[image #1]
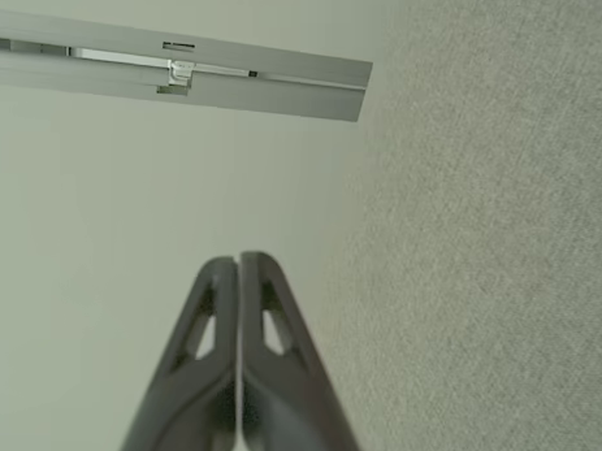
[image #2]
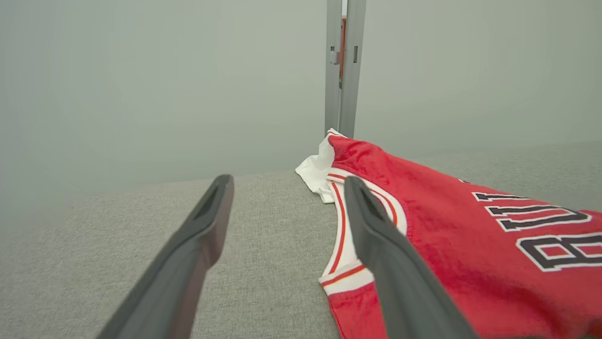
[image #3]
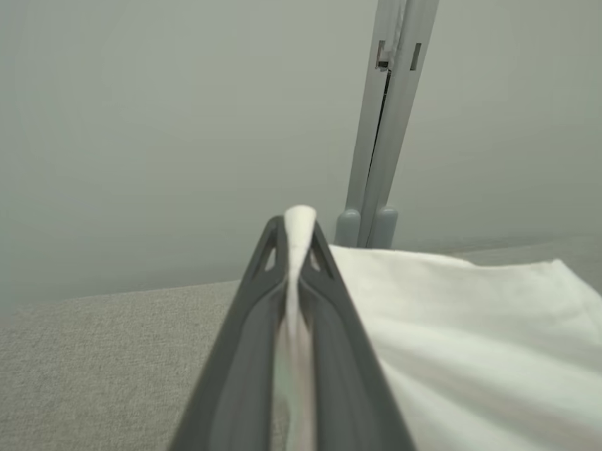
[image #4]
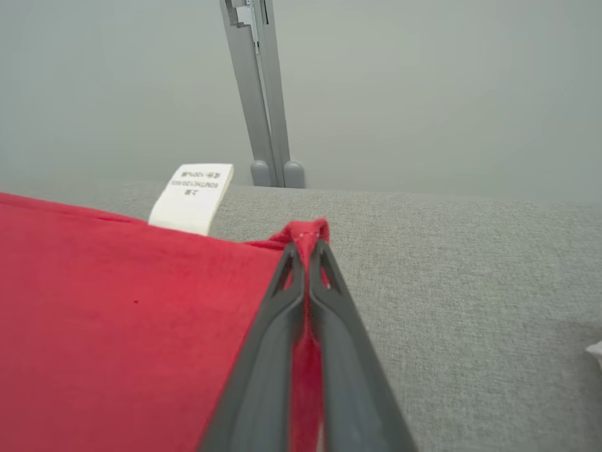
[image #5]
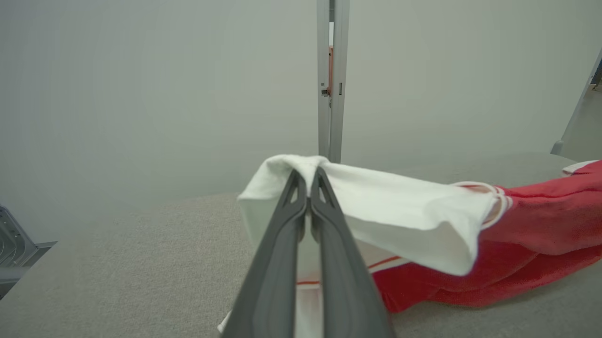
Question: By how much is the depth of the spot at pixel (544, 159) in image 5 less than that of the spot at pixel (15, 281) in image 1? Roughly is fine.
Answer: 34 cm

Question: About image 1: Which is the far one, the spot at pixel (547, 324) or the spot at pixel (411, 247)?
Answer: The spot at pixel (411, 247)

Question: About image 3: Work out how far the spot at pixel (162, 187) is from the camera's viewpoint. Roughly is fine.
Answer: 49 cm

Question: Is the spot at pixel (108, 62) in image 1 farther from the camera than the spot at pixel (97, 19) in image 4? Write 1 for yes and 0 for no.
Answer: 1

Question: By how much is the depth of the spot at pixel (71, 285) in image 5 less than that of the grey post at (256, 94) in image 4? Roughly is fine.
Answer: 26 cm

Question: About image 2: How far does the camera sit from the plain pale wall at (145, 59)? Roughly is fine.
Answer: 54 cm

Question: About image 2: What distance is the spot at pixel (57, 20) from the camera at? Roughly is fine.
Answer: 48 cm

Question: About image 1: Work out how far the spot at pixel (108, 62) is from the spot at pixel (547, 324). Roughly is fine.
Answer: 60 cm

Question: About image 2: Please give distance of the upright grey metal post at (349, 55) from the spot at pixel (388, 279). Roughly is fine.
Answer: 61 cm

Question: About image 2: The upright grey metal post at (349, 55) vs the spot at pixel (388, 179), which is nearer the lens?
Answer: The spot at pixel (388, 179)

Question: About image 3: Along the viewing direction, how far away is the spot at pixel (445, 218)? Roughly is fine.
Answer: 60 cm

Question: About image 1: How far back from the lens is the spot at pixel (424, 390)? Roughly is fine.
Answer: 29 cm

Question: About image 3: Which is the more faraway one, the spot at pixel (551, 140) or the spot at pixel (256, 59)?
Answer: The spot at pixel (551, 140)

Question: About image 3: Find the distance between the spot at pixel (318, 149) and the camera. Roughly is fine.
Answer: 50 cm

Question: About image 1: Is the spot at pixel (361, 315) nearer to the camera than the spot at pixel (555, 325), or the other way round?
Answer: The spot at pixel (555, 325)

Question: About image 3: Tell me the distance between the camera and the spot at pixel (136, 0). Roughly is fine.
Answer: 35 cm

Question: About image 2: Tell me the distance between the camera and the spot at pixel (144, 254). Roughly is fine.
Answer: 25 cm

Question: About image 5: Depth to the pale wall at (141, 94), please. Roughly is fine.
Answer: 57 cm

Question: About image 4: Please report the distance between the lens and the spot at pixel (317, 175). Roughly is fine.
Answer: 60 cm

